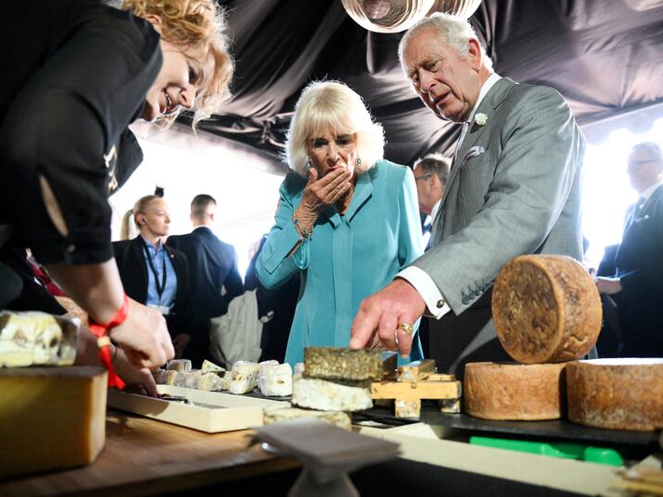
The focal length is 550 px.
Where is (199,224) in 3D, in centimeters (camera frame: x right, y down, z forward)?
(-109, -20, 451)

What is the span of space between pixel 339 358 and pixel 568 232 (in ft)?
2.77

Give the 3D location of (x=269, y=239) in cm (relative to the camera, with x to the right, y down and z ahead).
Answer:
(-27, -4, 239)

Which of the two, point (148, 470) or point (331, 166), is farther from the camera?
point (331, 166)

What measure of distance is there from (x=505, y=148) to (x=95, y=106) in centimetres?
114

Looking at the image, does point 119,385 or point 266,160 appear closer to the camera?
point 119,385

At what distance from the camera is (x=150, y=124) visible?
435cm

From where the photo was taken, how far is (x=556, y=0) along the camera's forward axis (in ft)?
11.6

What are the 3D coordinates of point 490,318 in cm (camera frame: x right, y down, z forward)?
(48, 21, 167)

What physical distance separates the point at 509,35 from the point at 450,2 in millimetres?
1176

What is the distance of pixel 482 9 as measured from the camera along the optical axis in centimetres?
374

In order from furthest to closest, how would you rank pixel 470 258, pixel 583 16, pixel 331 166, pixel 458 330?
pixel 583 16 > pixel 331 166 > pixel 458 330 > pixel 470 258

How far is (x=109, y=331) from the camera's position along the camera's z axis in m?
1.01

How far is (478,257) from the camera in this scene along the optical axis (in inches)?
52.8

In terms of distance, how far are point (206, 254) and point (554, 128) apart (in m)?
3.09

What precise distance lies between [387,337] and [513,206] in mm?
499

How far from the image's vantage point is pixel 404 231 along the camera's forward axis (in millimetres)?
2358

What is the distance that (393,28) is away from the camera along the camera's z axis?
2.94 metres

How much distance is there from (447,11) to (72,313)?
7.86 ft

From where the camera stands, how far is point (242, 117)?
4720mm

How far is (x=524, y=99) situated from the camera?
163cm

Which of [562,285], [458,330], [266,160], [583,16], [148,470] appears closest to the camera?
[148,470]

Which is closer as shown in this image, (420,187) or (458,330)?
(458,330)
